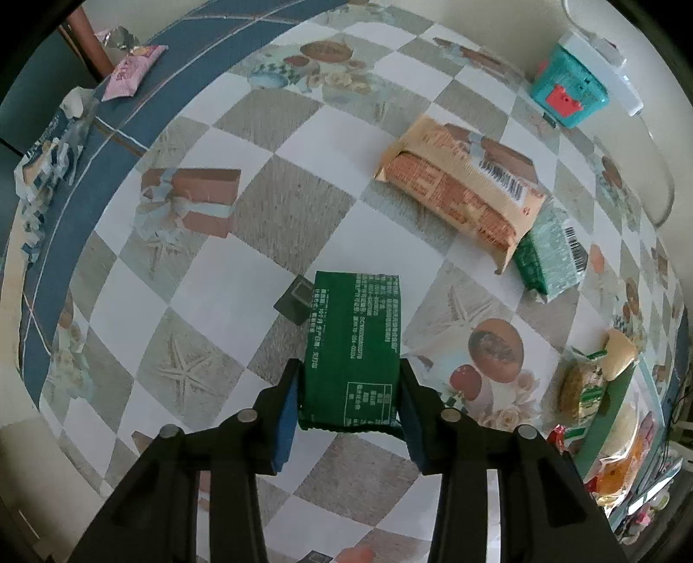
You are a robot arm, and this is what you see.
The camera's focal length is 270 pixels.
- Tell me the distance between the camera and the dark green snack packet seen at column 353, row 351. Tell me briefly.
- Estimated at 4.2 inches.
- Range to the beige cracker pack seen at column 464, row 191? Answer in a sentence.
- The beige cracker pack seen at column 464, row 191 sits about 5.1 inches away.
- Could you work out the distance between the beige cracker pack seen at column 464, row 191 and the light green packet seen at column 550, row 256? Tell me briefly.
- About 3.1 inches apart.
- width of the dark green snack packet seen at column 353, row 351? Tell me briefly.
- I'd estimate 1.6 inches.
